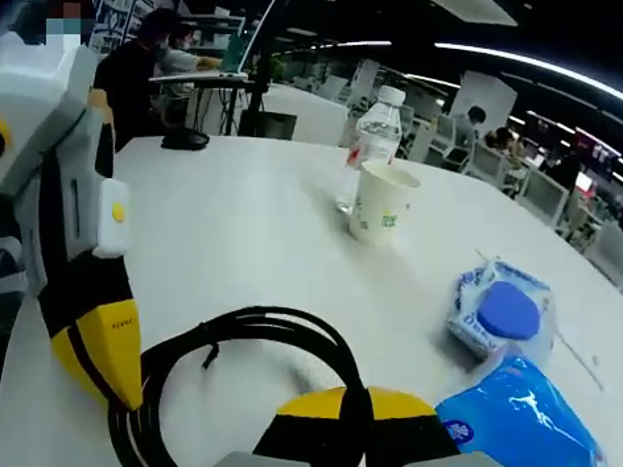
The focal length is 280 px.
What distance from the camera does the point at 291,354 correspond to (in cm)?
18.4

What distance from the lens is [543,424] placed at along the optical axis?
8.0 centimetres

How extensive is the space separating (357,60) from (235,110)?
14.516 ft

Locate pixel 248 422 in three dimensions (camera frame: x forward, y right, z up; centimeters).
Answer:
(13.4, -4.1, -10.8)

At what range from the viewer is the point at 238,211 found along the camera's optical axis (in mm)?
334

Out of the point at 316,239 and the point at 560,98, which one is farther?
the point at 560,98

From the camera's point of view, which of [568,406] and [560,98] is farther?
[560,98]

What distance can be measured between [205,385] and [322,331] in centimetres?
9.7

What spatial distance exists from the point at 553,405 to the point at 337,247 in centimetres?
25.8

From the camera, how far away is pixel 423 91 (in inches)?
183.05

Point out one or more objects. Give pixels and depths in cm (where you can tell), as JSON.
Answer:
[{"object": "clear plastic bottle", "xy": [374, 131]}, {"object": "round table", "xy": [247, 234], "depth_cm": 29.8}, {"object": "black cable", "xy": [234, 392]}, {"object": "small crinkly packet", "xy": [500, 313], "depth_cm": 23.4}, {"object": "paper cup", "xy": [380, 202], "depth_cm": 29.4}, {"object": "coil", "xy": [137, 438]}]

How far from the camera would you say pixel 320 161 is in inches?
22.55

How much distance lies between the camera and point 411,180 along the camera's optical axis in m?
0.315

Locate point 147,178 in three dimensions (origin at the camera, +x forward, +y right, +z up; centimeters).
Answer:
(37.1, -25.3, 8.9)

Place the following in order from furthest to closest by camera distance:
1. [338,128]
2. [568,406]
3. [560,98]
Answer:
[560,98] > [338,128] > [568,406]

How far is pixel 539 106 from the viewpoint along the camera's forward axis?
3392 mm

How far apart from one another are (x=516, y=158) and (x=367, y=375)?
11.388 ft

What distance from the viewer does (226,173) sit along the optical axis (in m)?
0.426
